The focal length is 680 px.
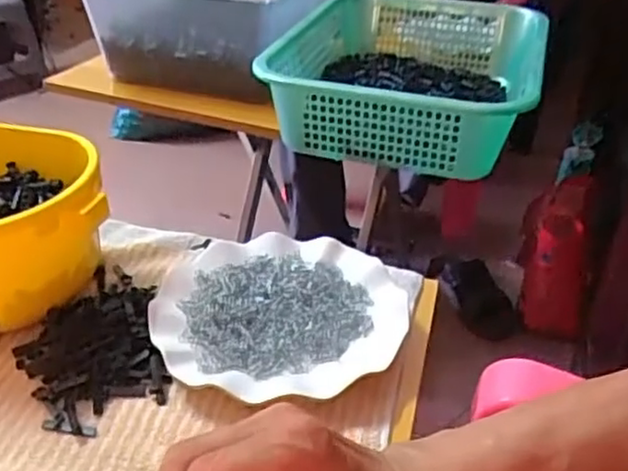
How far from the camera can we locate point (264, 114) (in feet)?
2.825

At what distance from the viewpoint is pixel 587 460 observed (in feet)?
1.143

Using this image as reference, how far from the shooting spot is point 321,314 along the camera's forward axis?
0.504 m

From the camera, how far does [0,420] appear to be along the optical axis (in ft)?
1.387

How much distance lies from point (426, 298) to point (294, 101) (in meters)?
0.278

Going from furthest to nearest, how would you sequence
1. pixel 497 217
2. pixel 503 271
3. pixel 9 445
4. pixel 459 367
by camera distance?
pixel 497 217
pixel 503 271
pixel 459 367
pixel 9 445

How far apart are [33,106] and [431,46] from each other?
5.544ft

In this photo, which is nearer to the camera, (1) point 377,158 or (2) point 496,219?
(1) point 377,158

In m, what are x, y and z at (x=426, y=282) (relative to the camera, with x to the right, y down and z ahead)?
(0.094, 0.040, 0.566)

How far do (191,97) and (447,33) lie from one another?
0.403 metres

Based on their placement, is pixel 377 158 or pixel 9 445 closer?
pixel 9 445

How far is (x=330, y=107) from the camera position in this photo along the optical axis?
0.713m

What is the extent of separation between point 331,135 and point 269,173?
1.909 feet

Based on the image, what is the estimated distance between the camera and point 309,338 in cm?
48.6

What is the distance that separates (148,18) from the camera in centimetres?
96.3

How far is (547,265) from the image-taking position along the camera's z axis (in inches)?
47.94

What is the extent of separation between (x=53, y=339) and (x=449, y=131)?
43.2 centimetres

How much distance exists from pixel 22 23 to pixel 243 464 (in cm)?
231.2

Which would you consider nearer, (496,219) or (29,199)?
(29,199)

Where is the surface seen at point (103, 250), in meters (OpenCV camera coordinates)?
(-0.182, 0.013, 0.582)

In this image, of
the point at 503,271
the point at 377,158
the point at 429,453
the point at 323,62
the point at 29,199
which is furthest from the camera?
the point at 503,271

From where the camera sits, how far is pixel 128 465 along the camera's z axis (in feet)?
1.304

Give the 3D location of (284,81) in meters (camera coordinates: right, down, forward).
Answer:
(-0.031, -0.158, 0.701)
